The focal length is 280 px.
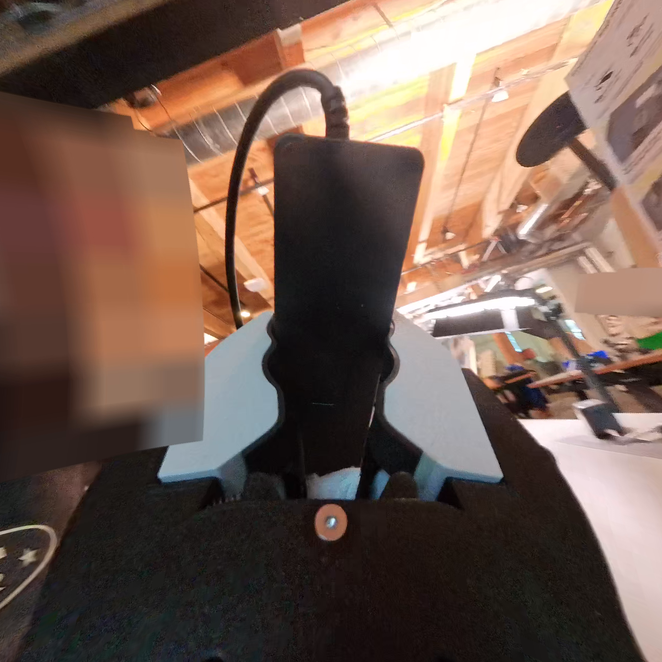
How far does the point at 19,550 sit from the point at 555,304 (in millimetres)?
1075

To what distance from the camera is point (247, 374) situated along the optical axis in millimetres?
88

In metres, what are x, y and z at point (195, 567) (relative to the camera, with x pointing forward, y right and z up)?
(0.044, -0.022, -0.038)

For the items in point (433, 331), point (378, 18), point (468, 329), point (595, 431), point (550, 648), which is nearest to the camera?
point (550, 648)

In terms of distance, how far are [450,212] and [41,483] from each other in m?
5.054

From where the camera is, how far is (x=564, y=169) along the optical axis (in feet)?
10.222

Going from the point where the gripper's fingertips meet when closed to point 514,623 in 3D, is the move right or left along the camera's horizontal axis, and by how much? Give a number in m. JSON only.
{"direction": "right", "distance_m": 0.026}

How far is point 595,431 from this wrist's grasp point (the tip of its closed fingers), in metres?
0.669

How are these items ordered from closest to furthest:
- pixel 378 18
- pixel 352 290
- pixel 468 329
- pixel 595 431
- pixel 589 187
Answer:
pixel 352 290 < pixel 595 431 < pixel 468 329 < pixel 378 18 < pixel 589 187

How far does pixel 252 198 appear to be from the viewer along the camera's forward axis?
303.9cm

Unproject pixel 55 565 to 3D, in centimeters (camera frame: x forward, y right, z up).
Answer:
(4.8, -4.8, -4.1)

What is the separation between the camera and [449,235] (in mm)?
4513

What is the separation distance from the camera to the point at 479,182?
3936 mm

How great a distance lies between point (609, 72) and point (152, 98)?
2408 mm

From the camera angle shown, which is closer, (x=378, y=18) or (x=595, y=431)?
(x=595, y=431)

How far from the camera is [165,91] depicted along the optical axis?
190.9cm

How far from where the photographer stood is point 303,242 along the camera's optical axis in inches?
3.58

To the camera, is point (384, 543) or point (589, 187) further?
point (589, 187)

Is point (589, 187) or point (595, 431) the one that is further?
point (589, 187)

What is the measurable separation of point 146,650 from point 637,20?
0.689 m

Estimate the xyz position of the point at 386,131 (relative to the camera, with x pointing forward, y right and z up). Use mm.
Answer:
(2776, 553, 1997)

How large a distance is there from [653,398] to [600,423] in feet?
7.570

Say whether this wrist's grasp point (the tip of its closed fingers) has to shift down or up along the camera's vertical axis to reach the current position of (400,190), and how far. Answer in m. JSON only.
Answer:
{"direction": "up", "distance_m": 0.034}

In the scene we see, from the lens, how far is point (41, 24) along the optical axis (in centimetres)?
134.1

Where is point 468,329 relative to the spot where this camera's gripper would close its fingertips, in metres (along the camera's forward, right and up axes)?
(0.716, 0.427, -0.005)

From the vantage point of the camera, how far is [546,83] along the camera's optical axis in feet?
9.066

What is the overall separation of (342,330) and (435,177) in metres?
3.578
